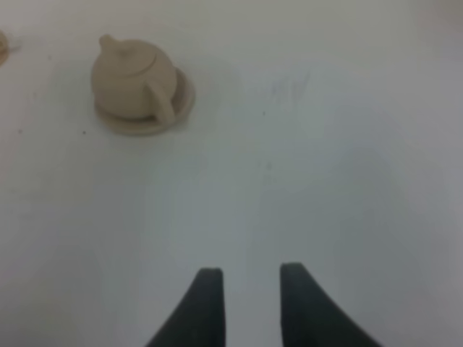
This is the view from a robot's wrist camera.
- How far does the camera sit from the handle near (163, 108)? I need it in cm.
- Roughly 44.2 cm from the viewpoint.
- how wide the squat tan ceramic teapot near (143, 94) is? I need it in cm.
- Somewhere near 10.6 cm.
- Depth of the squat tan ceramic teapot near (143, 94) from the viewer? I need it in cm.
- About 42.8 cm.
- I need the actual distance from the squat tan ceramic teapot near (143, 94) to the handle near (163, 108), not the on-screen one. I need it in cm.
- 2.5 cm
